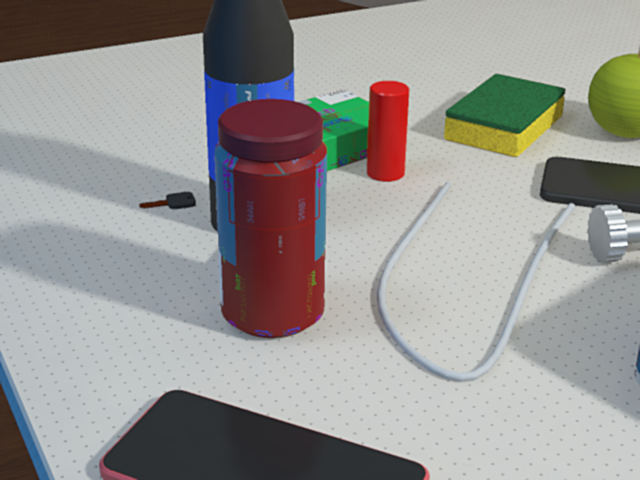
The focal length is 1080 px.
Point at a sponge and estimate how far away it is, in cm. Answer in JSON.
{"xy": [504, 114], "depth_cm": 88.3}
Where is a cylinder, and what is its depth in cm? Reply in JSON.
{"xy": [387, 130], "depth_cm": 81.1}
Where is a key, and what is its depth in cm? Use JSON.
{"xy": [173, 201], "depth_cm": 79.5}
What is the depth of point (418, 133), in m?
0.91
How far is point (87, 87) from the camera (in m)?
1.00
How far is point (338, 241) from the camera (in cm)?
75.3
